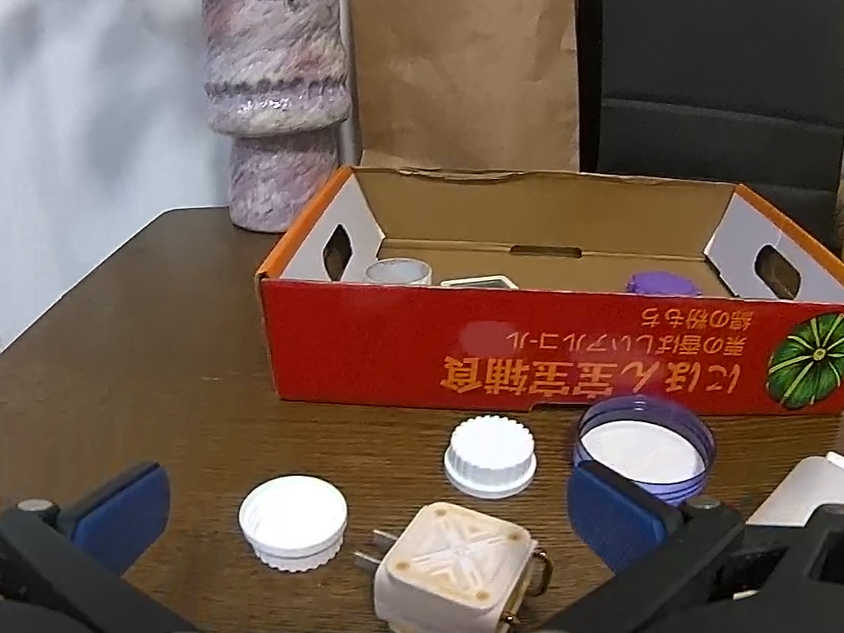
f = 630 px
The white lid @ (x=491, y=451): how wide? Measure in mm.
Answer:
Somewhere near 39 millimeters.
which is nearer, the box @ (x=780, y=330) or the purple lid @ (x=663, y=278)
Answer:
The box, by the look of it.
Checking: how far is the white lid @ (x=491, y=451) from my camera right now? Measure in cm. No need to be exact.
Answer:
Depth: 26 centimeters.
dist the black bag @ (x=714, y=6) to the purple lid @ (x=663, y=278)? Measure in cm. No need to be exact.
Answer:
roughly 25 centimeters
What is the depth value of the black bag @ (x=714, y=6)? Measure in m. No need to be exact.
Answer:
It's about 0.42 meters away.
